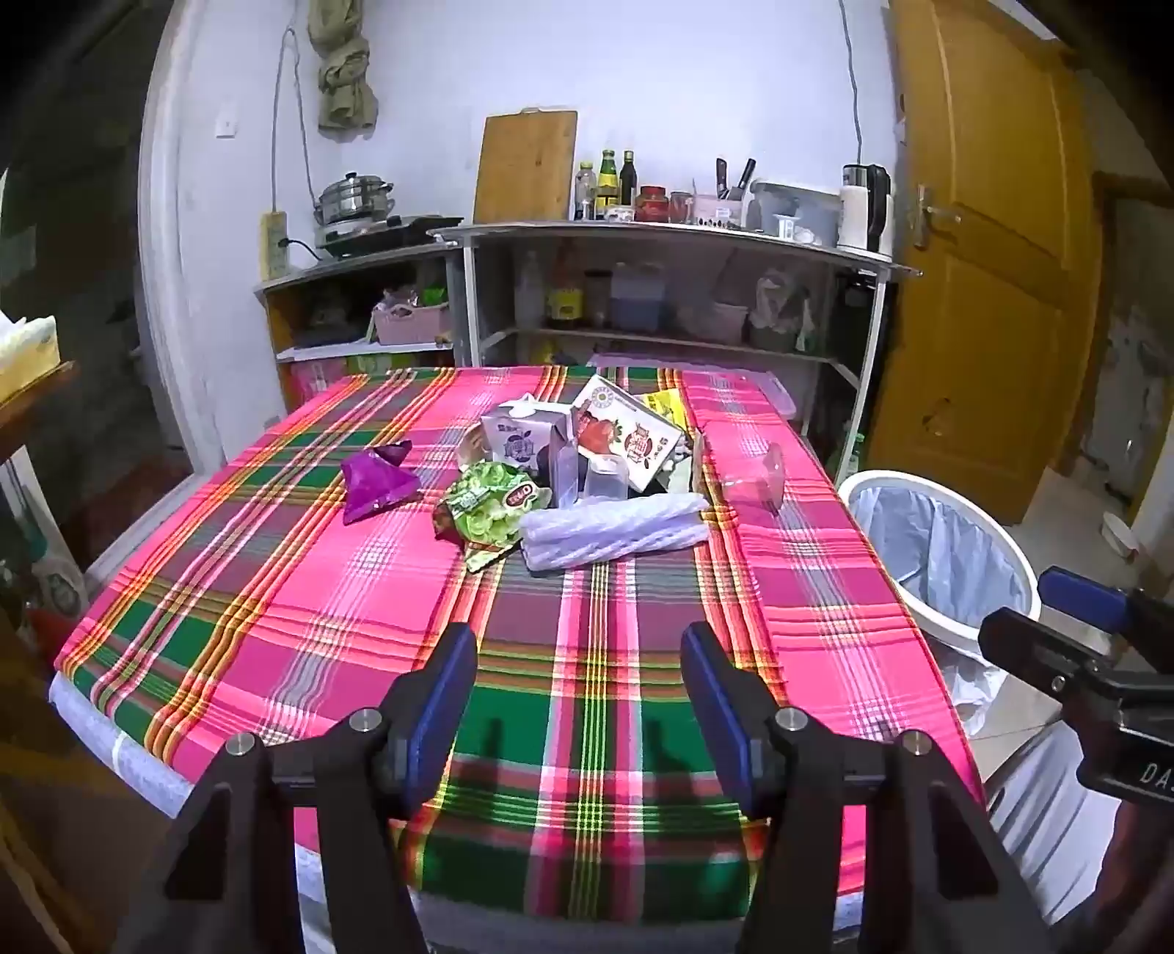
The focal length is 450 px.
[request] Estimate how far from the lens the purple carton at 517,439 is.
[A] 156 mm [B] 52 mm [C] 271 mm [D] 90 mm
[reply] C
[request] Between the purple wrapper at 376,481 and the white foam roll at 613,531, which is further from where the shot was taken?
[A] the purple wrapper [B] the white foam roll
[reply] A
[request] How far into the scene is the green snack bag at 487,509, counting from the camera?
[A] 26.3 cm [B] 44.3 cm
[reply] A
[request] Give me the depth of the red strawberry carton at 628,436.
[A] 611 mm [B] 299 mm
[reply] B
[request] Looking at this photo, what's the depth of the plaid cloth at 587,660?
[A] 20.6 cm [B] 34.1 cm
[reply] A
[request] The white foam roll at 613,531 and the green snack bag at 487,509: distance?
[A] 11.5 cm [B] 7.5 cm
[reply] B
